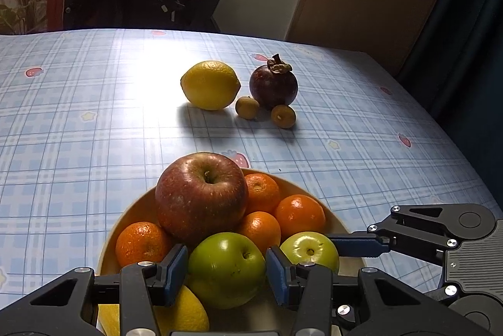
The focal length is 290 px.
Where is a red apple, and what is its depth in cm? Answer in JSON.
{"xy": [202, 191], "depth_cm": 17.1}
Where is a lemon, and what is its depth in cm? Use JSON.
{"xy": [210, 84], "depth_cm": 28.4}
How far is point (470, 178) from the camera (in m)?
0.379
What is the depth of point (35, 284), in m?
0.164
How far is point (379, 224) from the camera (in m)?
0.187
